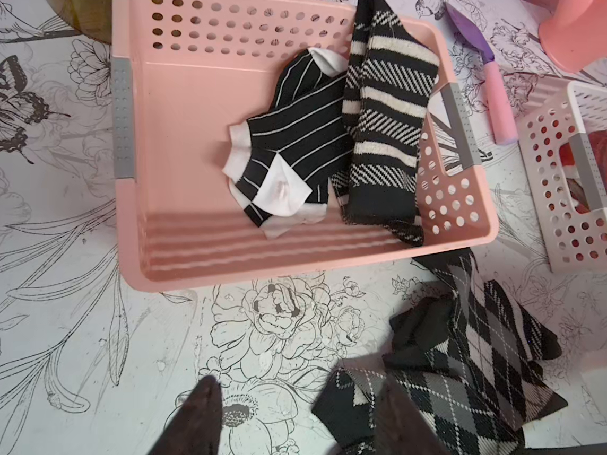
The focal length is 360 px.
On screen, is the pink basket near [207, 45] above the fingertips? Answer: yes
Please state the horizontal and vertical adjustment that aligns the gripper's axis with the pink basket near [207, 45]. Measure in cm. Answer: left: 8.5; up: 5.5
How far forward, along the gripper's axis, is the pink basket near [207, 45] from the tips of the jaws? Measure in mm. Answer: 283
